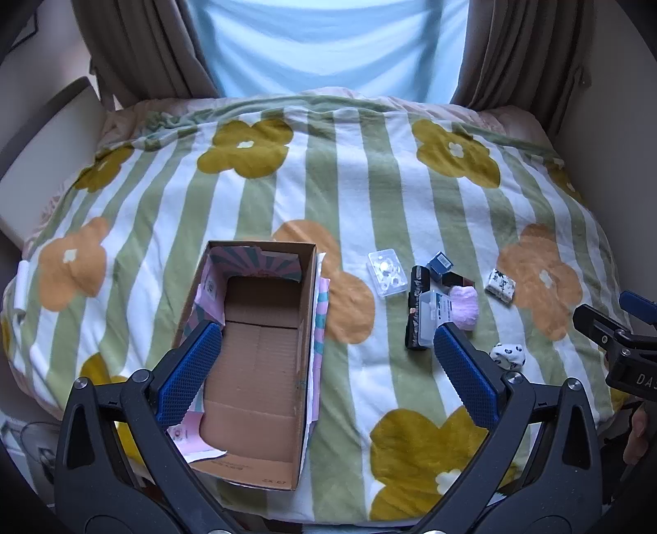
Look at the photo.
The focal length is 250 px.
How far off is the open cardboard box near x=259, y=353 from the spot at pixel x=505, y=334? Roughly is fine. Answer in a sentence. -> Going straight from the spot at pixel x=505, y=334 to the open cardboard box near x=259, y=353 covers 0.44 m.
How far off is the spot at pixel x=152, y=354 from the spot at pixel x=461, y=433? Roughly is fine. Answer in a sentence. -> Going straight from the spot at pixel x=461, y=433 to the spot at pixel x=152, y=354 covers 0.51 m.
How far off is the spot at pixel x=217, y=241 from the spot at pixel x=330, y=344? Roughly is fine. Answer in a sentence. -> Going straight from the spot at pixel x=330, y=344 to the spot at pixel x=217, y=241 covers 0.23 m.
